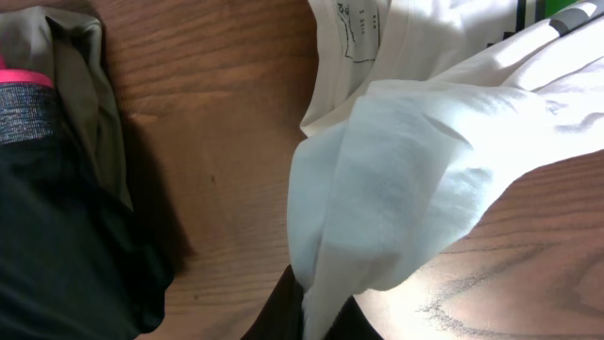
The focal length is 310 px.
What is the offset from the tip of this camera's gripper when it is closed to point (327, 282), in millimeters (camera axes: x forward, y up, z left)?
(-18, 5, -7)

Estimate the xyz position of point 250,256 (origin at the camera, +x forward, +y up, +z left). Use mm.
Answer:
(270, -75, 47)

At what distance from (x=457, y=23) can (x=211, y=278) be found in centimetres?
28.4

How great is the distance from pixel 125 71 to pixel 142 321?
0.685 ft

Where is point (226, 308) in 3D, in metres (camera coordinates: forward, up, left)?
(0.279, -0.126, 0.071)

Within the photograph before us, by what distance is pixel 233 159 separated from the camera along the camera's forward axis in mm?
263

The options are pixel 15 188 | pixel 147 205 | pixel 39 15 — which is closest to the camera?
pixel 15 188

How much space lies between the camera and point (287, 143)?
25.3cm

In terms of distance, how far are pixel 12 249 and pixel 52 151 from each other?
0.070 meters

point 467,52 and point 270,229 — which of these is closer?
point 467,52

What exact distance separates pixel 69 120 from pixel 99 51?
7.7 cm

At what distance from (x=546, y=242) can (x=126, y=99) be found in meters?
0.364

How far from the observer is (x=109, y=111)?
0.266 metres

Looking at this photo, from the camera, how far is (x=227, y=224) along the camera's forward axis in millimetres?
270

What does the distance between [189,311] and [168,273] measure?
66 mm

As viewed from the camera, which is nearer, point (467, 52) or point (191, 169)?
point (467, 52)

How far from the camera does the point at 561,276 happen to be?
0.228 meters

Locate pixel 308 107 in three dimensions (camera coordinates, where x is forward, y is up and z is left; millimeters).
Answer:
(247, 51, -3)

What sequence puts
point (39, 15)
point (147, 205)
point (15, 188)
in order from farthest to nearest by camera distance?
1. point (147, 205)
2. point (39, 15)
3. point (15, 188)

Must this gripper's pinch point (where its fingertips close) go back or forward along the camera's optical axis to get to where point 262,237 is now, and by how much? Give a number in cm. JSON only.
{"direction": "forward", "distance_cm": 17.0}

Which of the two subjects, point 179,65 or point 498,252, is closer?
point 498,252

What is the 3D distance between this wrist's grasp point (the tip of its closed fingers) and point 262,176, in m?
0.170

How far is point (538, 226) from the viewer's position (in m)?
0.227

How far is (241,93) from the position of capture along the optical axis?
0.255 m

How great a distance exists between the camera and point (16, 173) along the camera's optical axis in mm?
193

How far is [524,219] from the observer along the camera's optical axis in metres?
0.228

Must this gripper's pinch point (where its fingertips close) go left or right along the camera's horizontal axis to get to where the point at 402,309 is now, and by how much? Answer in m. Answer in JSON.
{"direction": "right", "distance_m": 0.082}
